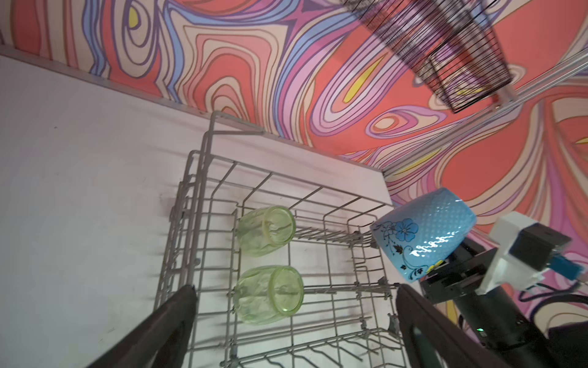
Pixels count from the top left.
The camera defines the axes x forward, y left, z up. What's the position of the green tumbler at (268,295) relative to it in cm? 28.1, 3.8, -14.7
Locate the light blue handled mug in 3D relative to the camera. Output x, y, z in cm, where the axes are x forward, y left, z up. 24.0, -14.4, -5.7
